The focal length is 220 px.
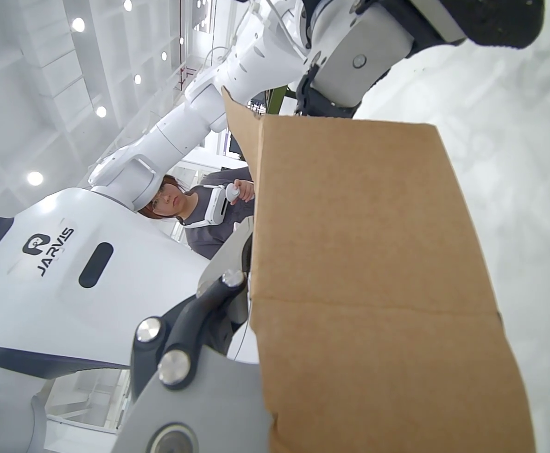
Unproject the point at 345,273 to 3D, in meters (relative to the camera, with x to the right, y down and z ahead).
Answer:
(0.020, 0.013, 0.064)

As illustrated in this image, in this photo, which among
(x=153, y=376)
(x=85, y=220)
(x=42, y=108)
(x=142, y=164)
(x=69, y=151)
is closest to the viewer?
(x=153, y=376)

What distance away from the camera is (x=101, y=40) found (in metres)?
3.389

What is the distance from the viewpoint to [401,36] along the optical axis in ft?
0.367

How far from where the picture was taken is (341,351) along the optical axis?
5.5cm

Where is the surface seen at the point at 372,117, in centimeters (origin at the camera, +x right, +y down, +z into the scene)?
(21.0, -23.5, 45.4)

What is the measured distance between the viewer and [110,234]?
1.085 ft

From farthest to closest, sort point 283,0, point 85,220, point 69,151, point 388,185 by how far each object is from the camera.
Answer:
point 69,151, point 85,220, point 283,0, point 388,185

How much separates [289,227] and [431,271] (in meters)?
0.045

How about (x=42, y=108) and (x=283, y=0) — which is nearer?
(x=283, y=0)

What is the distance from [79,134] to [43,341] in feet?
17.306

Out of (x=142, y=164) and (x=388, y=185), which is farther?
(x=142, y=164)

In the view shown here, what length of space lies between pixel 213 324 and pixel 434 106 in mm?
397

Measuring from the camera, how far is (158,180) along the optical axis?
0.484m

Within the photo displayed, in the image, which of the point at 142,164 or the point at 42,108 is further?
the point at 42,108

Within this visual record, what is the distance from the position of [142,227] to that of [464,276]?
43.1 centimetres

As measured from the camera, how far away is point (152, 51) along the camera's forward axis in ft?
15.091

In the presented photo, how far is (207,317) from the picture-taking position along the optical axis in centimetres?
7.0

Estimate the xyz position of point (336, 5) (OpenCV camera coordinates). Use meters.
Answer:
(0.042, -0.150, 0.132)

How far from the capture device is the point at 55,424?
341.1cm

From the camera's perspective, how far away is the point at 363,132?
0.092 meters

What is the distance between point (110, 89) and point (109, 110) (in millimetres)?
426

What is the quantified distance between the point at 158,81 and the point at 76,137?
2633 mm
